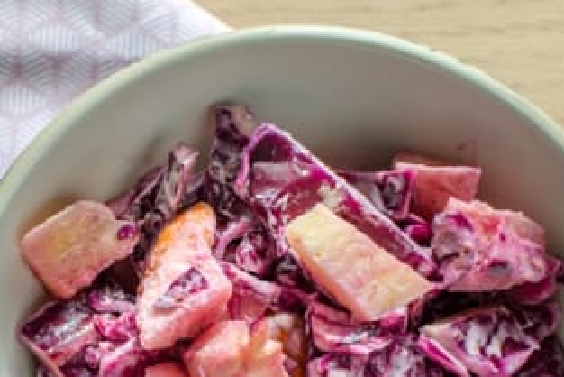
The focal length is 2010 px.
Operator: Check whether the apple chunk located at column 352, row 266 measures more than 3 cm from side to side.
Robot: No.
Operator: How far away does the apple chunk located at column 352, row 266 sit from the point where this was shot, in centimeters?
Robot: About 48.1 cm.
